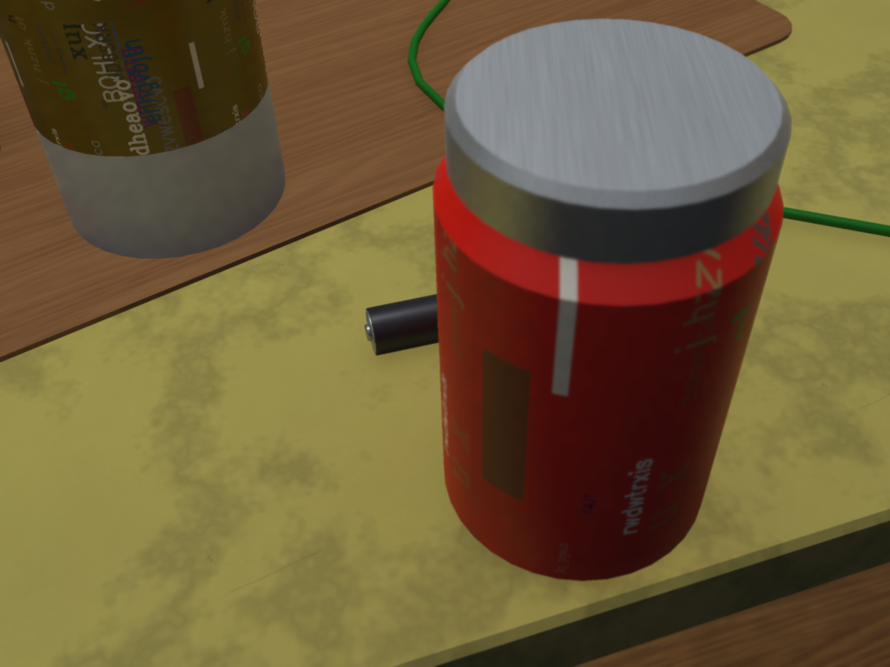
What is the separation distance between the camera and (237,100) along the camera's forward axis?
11.43 inches

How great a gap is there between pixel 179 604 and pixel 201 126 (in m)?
0.140

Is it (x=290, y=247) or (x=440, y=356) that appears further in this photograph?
(x=290, y=247)

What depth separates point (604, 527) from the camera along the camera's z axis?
204 mm

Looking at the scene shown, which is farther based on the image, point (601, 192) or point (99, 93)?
point (99, 93)

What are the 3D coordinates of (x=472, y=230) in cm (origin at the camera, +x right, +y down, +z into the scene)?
(0.5, -1.8, 16.8)

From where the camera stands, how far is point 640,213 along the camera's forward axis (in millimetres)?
147

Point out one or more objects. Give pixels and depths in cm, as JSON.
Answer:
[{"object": "jar", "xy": [598, 284], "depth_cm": 15.8}]

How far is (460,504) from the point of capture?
0.226 meters

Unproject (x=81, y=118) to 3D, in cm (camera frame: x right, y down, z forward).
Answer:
(-10.5, -6.2, 27.5)

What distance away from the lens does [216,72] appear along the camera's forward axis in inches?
10.96

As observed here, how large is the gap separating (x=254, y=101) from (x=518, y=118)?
159mm

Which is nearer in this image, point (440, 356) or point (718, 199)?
point (718, 199)

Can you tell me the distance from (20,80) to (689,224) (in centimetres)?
21.6

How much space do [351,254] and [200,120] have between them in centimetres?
6.4

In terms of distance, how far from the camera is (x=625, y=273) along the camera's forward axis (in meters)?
0.157

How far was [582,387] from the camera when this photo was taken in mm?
172

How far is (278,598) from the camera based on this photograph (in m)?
0.224
